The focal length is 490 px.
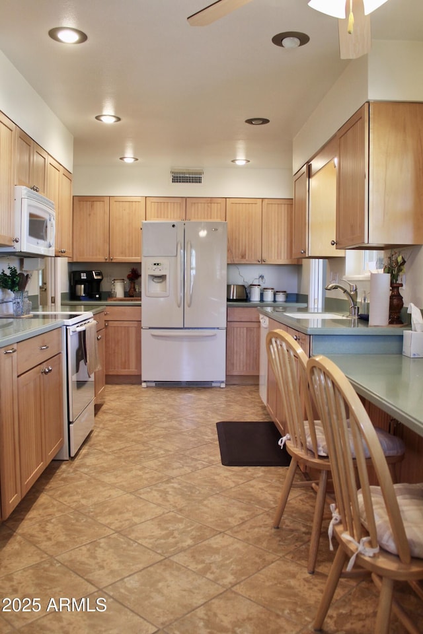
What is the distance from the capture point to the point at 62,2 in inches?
91.8

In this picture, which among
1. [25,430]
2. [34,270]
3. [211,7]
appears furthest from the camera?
[34,270]

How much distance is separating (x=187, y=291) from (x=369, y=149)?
270 cm

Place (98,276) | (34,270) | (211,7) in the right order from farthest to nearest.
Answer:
(98,276)
(34,270)
(211,7)

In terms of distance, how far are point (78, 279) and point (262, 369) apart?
2.53 m

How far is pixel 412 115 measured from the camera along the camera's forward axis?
2.57 meters

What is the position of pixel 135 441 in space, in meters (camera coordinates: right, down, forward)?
(-0.53, 0.87, 3.42)

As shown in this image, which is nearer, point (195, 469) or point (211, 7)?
point (211, 7)

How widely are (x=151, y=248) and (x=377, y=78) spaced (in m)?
2.88

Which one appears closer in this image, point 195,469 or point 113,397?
point 195,469

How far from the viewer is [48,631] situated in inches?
60.7

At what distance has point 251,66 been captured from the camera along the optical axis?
9.78ft

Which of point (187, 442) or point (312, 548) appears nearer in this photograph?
point (312, 548)

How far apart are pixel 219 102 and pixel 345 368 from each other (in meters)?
2.46

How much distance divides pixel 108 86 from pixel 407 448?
9.46ft

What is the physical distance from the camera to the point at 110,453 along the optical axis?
3.18 metres

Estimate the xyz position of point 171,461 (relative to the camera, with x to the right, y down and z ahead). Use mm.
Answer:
(-249, 898, 3045)

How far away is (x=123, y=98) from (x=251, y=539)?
9.88 ft

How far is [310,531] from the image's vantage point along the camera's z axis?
2.19m

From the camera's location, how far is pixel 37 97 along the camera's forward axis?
346cm

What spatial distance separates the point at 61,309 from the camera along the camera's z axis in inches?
156

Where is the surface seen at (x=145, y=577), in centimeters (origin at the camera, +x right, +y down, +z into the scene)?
(-25, 97, 183)

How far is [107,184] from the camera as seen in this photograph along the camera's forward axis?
5629 mm
